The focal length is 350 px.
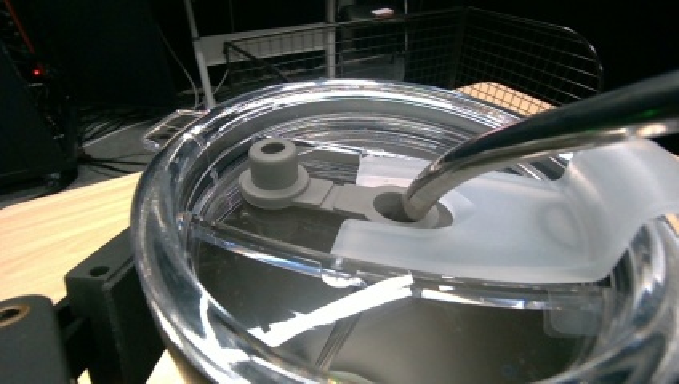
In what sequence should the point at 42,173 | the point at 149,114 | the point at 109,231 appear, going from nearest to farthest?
the point at 109,231
the point at 42,173
the point at 149,114

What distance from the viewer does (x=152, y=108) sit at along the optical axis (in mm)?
1801

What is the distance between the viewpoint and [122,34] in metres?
1.598

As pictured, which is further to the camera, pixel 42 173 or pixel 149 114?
pixel 149 114

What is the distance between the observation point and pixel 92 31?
1633mm

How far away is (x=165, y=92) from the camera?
1727 mm

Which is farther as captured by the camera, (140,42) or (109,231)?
(140,42)

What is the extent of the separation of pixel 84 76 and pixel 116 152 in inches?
20.36

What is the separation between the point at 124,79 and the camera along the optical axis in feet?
5.730

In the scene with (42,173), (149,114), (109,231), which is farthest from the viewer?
(149,114)

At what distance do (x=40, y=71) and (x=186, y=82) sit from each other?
660 mm

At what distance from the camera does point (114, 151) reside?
166.2cm

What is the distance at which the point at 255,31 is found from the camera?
195.9 centimetres

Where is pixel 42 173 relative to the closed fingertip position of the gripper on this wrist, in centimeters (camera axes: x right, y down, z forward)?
(-125.7, -8.7, 133.2)

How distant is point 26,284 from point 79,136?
5.875 feet

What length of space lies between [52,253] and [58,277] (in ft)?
0.128

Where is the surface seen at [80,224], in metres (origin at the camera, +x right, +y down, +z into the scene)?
(-0.282, 0.035, 0.376)

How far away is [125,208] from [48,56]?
1.959 meters

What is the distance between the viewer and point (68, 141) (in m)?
1.579

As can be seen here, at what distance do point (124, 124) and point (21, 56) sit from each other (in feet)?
1.601

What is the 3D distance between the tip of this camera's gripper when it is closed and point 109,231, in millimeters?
359

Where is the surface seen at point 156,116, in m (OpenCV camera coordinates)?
(-1.029, -0.429, 1.939)

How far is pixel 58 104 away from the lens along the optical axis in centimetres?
170.1

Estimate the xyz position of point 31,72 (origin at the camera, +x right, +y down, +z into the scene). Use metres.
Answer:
(-1.483, -0.576, 1.660)
